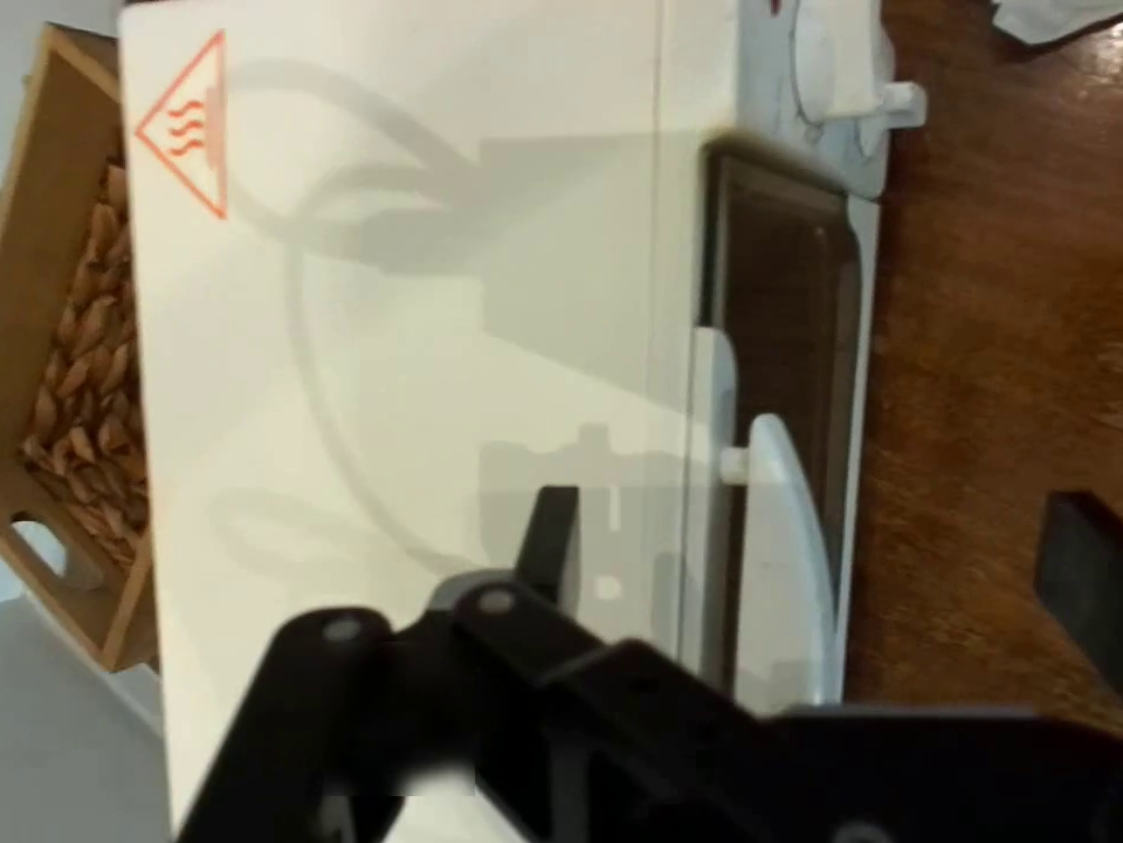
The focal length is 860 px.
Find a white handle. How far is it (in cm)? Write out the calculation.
Position in the image: (787, 618)
Edges: (742, 566), (826, 559)
Size in the image = √((826 - 742)² + (566 - 559)²) = 84 px
Actual size ≈ 2.1 cm
Depth = focal length × actual size / size in the image = 860 × 2.1 / 84 = 21.5 cm
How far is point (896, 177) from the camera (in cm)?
37.7
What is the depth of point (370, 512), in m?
0.26
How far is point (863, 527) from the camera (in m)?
0.41
